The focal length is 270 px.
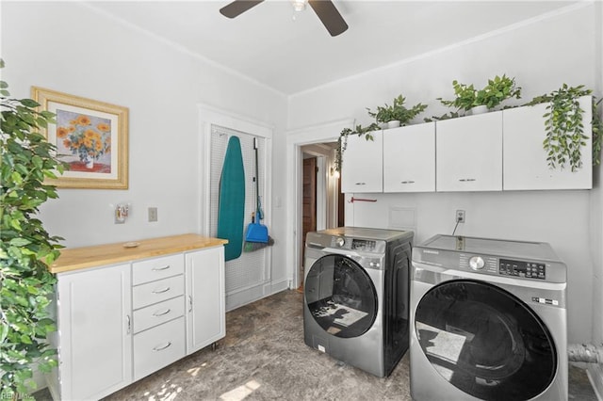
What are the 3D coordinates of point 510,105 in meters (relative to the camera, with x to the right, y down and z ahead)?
(1.72, -0.78, 2.24)

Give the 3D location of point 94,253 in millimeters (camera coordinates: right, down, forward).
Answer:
(-1363, 351, 1795)

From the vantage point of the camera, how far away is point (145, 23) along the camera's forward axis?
2223 millimetres

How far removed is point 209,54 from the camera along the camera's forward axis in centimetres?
269

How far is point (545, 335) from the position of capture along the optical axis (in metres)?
1.31

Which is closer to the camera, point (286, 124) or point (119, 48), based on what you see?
point (119, 48)

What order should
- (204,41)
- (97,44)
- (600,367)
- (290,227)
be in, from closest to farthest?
1. (600,367)
2. (97,44)
3. (204,41)
4. (290,227)

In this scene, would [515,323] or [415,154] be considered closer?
[515,323]

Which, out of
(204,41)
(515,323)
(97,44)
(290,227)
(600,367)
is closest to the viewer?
(515,323)

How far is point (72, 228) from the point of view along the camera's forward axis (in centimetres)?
195

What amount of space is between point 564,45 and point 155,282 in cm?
347

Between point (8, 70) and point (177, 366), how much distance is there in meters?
2.29

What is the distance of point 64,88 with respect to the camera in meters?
1.93

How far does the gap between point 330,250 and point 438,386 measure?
1.05m

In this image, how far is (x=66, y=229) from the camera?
6.30 ft

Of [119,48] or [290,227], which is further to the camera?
[290,227]

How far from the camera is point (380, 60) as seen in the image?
9.19ft

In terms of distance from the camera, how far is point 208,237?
2635 millimetres

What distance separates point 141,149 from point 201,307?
4.65 ft

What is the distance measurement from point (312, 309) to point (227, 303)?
124 cm

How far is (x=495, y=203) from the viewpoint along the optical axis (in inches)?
90.9

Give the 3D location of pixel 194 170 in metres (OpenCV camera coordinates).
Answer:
(-1.07, -0.30, 2.71)

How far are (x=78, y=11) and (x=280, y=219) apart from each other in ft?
8.82
